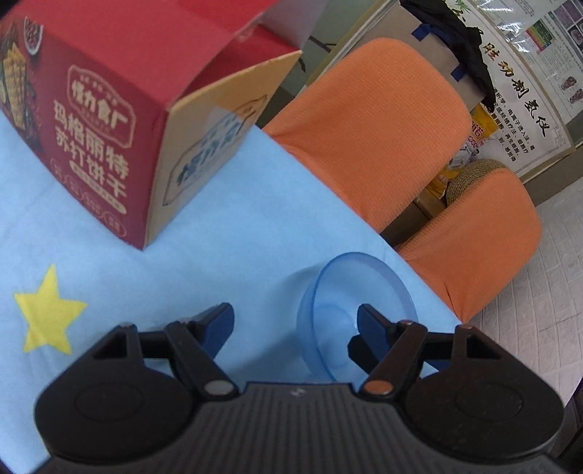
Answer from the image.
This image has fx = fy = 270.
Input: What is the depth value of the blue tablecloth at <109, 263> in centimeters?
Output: The range from the camera to the blue tablecloth at <109, 263> is 13.2 cm.
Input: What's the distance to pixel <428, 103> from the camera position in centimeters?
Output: Along the camera's viewing axis, pixel <428, 103> is 52.0 cm out.
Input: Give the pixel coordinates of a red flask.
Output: I don't see the red flask anywhere in the frame.
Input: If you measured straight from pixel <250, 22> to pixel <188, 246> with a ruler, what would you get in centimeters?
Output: Between pixel <250, 22> and pixel <188, 246>, the distance is 13.9 cm.
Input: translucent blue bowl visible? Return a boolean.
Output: true
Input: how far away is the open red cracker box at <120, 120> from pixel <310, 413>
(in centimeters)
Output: The estimated distance from the open red cracker box at <120, 120> to pixel <310, 413> is 10.7 cm.
